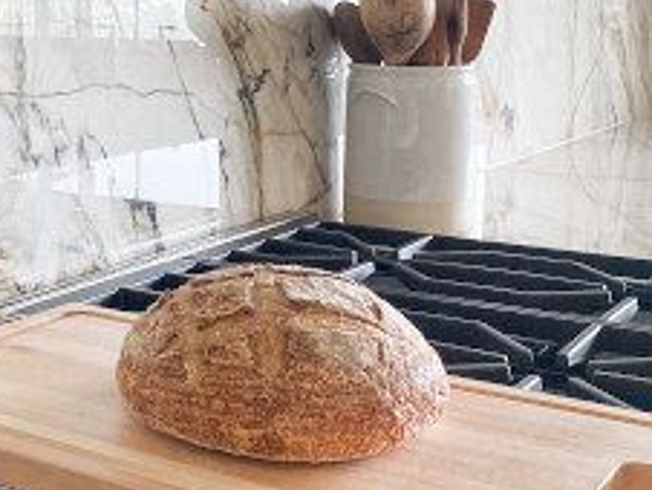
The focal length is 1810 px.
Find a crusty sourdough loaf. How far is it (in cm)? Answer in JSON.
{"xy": [281, 367], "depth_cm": 130.3}
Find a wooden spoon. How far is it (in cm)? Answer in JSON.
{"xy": [396, 12], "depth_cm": 203.1}
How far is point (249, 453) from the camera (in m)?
1.296
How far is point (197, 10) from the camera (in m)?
1.966
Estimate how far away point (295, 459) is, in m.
1.290
